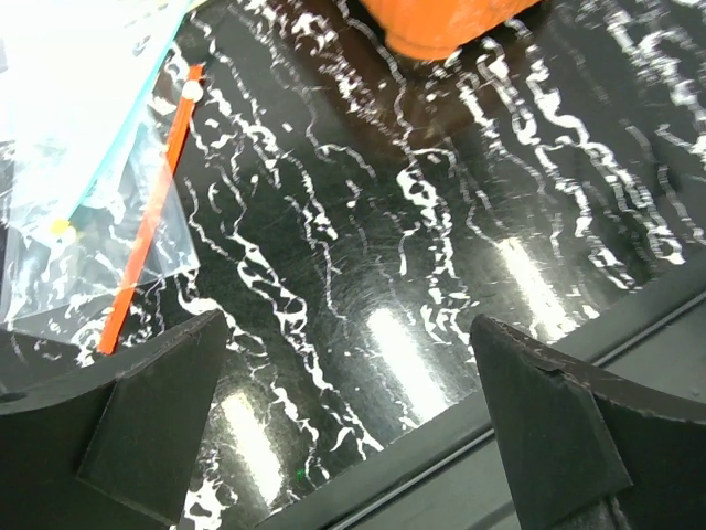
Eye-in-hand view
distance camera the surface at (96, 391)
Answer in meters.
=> roughly 0.078 m
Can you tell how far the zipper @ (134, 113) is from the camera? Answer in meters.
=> roughly 0.387 m
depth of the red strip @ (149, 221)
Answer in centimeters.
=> roughly 37.3 cm
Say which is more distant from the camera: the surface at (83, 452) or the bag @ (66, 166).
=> the bag @ (66, 166)
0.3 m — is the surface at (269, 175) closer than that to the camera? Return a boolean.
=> false
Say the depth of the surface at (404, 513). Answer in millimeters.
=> roughly 342 mm
